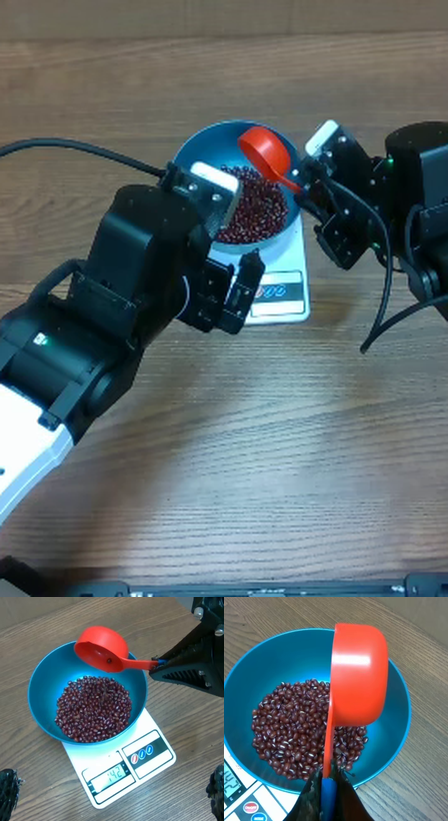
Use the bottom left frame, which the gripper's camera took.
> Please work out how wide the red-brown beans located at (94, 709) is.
About 12 cm
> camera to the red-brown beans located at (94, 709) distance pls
About 32 cm
